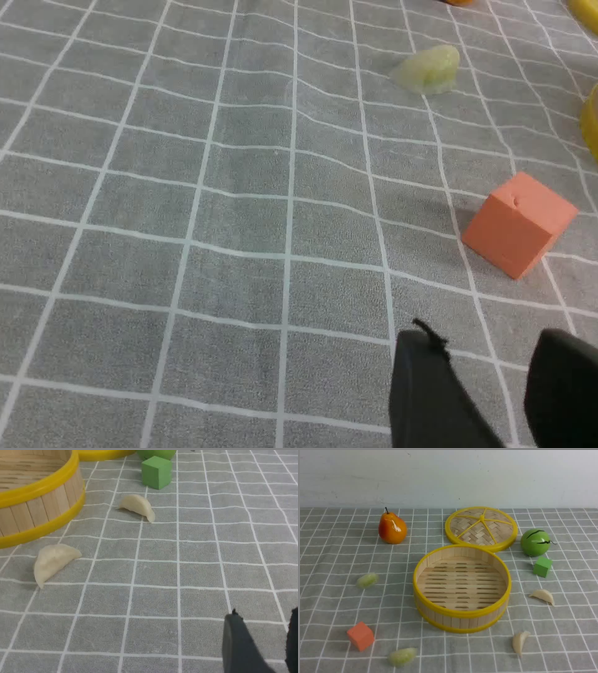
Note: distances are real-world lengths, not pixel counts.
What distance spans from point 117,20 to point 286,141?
0.15 m

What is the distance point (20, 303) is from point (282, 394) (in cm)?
10.7

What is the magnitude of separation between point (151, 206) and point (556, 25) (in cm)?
47.6

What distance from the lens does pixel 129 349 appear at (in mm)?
211

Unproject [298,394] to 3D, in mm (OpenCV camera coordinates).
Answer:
(0, 66, 217)

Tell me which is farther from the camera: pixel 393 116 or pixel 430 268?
pixel 393 116

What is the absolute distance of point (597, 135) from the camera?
0.41 metres

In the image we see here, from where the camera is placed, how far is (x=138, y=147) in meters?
0.29

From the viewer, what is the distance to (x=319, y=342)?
0.775 ft

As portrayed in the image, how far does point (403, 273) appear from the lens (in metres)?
0.28

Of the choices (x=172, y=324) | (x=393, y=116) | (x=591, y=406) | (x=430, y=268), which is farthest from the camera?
(x=393, y=116)

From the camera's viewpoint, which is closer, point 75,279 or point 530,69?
point 75,279

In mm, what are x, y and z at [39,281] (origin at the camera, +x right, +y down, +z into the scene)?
(-104, 23, 222)

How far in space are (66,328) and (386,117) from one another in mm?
243

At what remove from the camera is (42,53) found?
329mm

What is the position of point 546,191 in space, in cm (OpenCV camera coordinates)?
(12.6, -1.6, 29.7)

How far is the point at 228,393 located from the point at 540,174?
0.850 feet

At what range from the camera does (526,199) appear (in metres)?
0.29

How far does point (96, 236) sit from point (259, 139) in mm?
114

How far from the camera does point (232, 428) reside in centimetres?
20.0

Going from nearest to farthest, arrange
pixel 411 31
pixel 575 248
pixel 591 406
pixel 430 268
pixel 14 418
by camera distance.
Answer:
pixel 591 406 < pixel 14 418 < pixel 430 268 < pixel 575 248 < pixel 411 31

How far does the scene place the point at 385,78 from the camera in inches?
16.04

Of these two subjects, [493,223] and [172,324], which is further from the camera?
[493,223]
